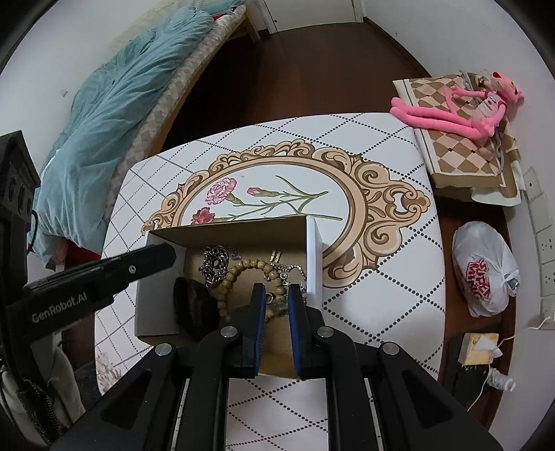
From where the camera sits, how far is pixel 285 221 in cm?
16.9

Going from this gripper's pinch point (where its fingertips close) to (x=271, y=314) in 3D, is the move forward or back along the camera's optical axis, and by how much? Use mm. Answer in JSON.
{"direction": "forward", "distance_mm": 77}

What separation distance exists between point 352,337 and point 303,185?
17.4 centimetres

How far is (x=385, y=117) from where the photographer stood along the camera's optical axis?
23.9cm

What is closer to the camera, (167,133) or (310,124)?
(310,124)

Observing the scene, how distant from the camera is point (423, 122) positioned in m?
0.441

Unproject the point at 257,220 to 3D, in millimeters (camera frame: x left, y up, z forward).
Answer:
(14, 12, 172)

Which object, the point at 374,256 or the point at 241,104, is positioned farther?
the point at 241,104

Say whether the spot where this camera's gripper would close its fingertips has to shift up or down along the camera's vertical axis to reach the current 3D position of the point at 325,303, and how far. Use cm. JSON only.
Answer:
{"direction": "down", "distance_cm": 2.9}

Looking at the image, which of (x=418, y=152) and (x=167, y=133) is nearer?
(x=418, y=152)

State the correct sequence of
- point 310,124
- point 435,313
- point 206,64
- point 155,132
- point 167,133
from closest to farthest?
point 435,313 → point 310,124 → point 155,132 → point 167,133 → point 206,64

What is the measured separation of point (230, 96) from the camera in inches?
43.43

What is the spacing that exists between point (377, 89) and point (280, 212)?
3.461 ft

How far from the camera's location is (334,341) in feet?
0.228

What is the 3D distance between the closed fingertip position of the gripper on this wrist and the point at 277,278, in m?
0.088

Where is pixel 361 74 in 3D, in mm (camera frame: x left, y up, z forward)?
(-483, 905, 875)

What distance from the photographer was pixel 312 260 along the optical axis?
0.143m

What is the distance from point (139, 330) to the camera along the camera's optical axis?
0.176 metres

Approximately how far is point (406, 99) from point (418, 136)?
17.5 cm

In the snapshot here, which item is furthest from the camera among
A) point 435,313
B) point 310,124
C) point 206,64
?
point 206,64

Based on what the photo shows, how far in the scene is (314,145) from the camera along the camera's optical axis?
0.258m

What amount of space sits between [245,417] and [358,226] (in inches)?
9.93

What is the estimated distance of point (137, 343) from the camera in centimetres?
25.1

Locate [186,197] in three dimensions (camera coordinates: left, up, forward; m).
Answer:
(0.135, 0.058, 0.300)

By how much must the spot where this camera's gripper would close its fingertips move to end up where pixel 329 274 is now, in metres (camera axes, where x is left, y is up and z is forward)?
(-0.052, -0.002, 0.077)

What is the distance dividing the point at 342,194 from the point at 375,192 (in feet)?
0.125
